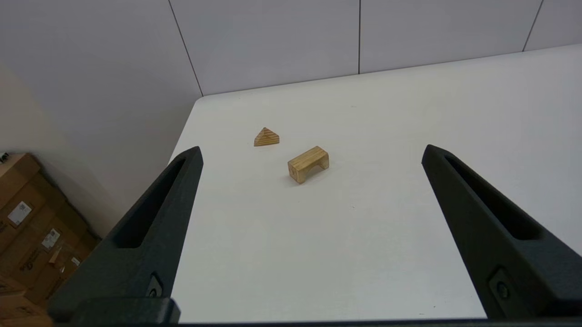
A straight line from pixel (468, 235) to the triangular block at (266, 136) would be 47.7 cm long.
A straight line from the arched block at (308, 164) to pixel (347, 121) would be 17.3 cm long.
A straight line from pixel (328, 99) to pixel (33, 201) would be 96.9 cm long.
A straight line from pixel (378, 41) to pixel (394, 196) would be 42.6 cm long.
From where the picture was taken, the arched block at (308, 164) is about 44.8 cm away.
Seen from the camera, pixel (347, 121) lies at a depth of 57.3 cm.
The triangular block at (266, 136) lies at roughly 54.7 cm from the camera.
